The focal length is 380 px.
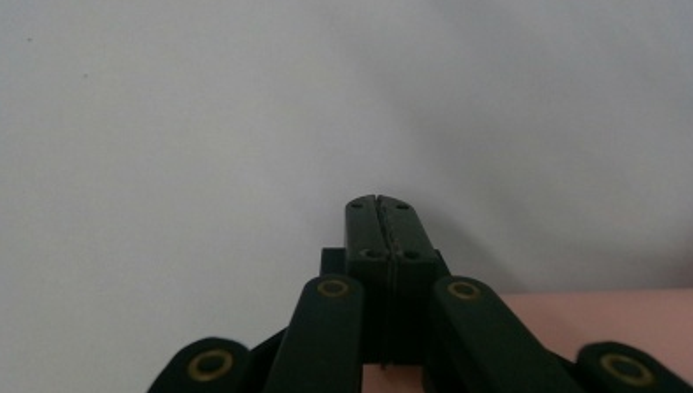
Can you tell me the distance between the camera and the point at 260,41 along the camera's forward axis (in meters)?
0.135

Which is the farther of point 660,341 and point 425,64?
point 425,64

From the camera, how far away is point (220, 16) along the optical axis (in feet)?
0.453

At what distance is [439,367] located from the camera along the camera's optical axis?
7.1 centimetres

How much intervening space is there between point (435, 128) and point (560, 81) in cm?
4.2

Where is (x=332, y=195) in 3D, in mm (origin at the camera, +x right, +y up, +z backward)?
(-5, 0, -123)

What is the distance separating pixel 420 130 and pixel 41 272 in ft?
0.450

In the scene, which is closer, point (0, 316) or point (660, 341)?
point (660, 341)

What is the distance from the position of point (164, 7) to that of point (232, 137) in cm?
6.0

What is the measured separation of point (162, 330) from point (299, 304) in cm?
7.7

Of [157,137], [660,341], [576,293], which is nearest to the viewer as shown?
[660,341]

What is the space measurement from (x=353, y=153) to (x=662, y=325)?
98mm

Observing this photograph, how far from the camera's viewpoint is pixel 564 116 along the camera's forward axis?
0.120 m

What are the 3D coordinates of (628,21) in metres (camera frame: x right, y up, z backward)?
(0.091, 0.056, -0.124)

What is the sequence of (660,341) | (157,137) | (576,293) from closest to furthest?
(660,341), (576,293), (157,137)

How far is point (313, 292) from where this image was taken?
7.0cm

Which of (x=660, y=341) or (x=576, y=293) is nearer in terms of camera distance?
(x=660, y=341)

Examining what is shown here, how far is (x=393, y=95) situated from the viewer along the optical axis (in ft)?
0.415

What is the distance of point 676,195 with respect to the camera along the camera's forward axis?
0.113m

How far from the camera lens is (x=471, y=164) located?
0.395 feet

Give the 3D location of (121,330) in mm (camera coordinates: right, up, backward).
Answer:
(-73, -44, -121)

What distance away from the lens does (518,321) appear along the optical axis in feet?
0.203

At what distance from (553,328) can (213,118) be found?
0.120 metres
